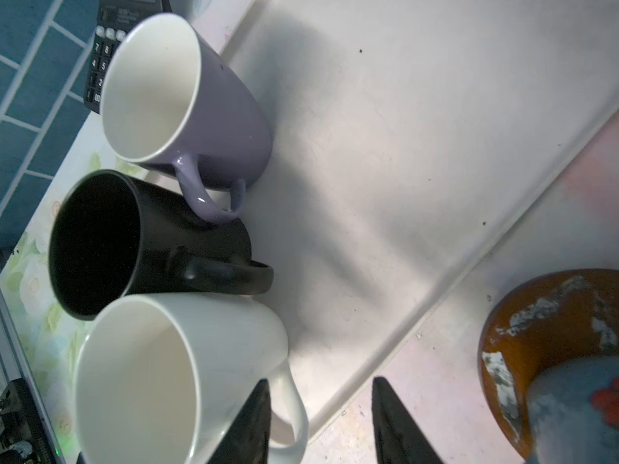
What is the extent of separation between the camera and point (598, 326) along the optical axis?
128mm

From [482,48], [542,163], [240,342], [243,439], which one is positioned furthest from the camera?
[482,48]

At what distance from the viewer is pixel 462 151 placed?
0.172 meters

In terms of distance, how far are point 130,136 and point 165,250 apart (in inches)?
3.21

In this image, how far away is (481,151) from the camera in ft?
0.552

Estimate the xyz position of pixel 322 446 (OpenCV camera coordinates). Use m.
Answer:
(0.010, 0.144, 0.182)

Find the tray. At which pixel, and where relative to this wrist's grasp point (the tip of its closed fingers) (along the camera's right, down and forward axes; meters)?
[422, 140], offset (0.077, -0.114, 0.090)

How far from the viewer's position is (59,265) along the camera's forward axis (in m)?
0.158

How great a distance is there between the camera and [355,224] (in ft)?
0.635

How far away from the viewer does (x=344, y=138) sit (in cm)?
20.5

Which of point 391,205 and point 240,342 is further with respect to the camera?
point 391,205

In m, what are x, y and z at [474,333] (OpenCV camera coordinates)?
(0.103, 0.059, 0.157)

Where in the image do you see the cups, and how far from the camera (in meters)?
(165, 224), 0.149 meters

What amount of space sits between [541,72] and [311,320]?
21.5 cm

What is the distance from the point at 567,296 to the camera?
13.4cm

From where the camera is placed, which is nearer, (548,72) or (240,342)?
(240,342)

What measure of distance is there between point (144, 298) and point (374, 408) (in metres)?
0.111

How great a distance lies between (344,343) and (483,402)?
90 millimetres

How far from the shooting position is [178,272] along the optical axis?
14.3 centimetres
